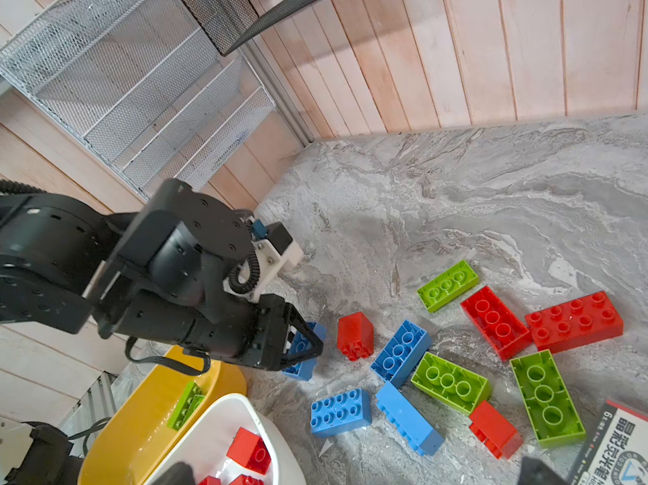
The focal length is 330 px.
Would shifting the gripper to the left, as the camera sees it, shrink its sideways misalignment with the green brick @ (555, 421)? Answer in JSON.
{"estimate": "no"}

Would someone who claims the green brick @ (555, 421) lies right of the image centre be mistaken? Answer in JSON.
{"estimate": "no"}

